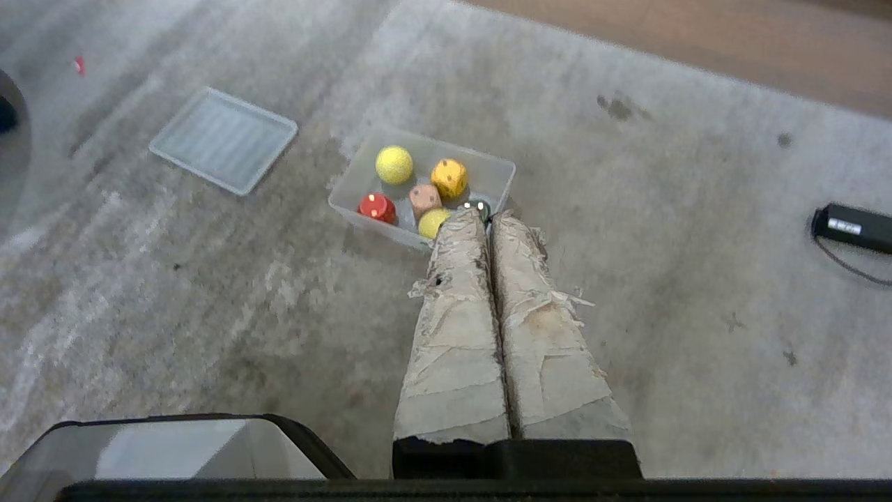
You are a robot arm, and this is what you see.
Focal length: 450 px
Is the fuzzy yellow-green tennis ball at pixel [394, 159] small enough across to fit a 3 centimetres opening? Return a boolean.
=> False
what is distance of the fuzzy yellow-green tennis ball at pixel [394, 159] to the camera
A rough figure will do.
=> 78 centimetres.
